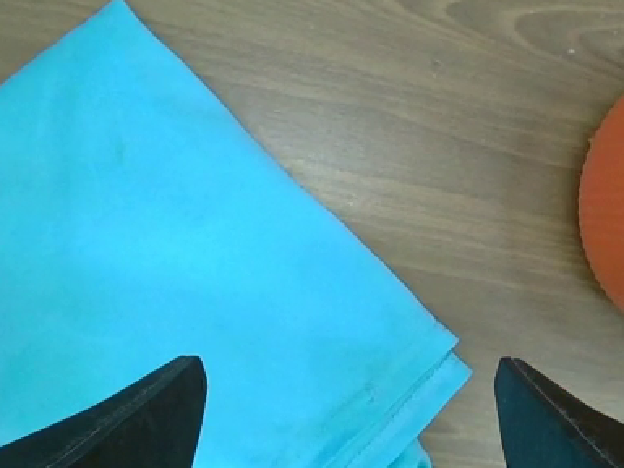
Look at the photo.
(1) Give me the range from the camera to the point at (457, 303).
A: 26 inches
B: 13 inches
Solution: B
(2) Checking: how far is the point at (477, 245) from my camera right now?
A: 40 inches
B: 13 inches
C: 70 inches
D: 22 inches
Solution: B
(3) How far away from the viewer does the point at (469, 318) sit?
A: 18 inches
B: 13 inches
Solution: B
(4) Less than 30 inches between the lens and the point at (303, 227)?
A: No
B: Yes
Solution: B
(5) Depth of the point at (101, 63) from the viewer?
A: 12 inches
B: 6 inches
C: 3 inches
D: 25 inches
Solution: A
